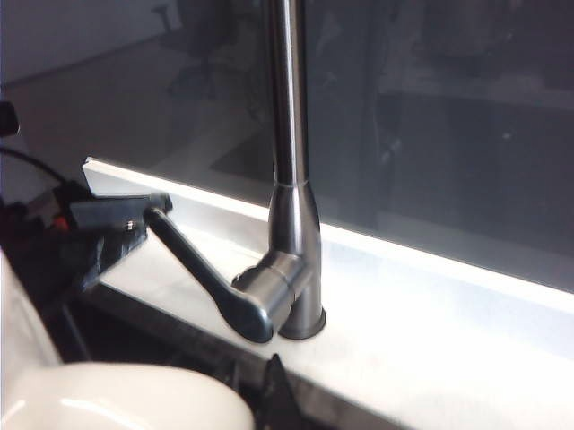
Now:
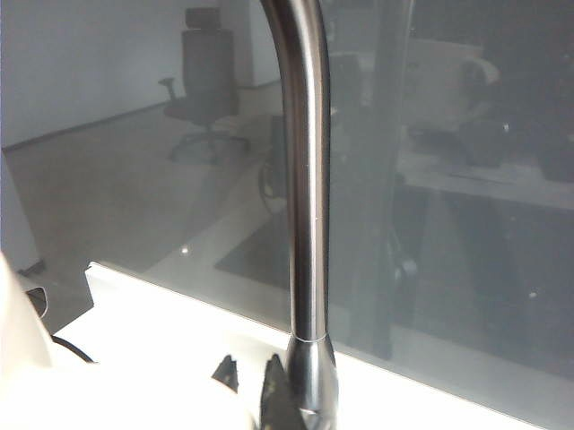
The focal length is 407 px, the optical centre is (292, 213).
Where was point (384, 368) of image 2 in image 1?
[367, 235]
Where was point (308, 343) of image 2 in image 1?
[290, 188]
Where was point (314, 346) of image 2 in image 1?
[295, 191]
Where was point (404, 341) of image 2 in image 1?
[385, 205]
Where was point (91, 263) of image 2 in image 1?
[89, 158]
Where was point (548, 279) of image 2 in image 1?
[522, 122]
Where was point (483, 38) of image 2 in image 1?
out of view
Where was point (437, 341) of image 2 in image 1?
[416, 201]
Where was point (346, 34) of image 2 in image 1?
out of view
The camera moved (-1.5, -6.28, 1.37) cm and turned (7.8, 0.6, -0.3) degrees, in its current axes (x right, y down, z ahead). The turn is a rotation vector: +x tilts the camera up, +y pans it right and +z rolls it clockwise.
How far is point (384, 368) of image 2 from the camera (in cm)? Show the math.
Same point in image 1: (367, 235)
Lens distortion: small
Without the rotation = (367, 235) rotated by (-7.8, -0.6, 0.3) degrees = (364, 292)
Disparity in y = 292 - 368 = -76 px
Pixels from centre = 292 - 213 = 79 px
Depth = (focal length * move down - pixels from centre * move ahead) / disparity = (407 * (-6.28) - 79 * 1.37) / (-76) = (-2555.96 - 108.23) / (-76) = -2664.19 / (-76) = 35.1 cm
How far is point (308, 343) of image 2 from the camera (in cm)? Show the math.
Same point in image 1: (290, 188)
Lens distortion: small
Without the rotation = (290, 188) rotated by (-7.8, -0.6, 0.3) degrees = (286, 243)
Disparity in y = 243 - 343 = -100 px
Pixels from centre = 243 - 213 = 30 px
Depth = (focal length * move down - pixels from centre * move ahead) / disparity = (407 * (-6.28) - 30 * 1.37) / (-100) = (-2555.96 - 41.1) / (-100) = -2597.06 / (-100) = 26.0 cm
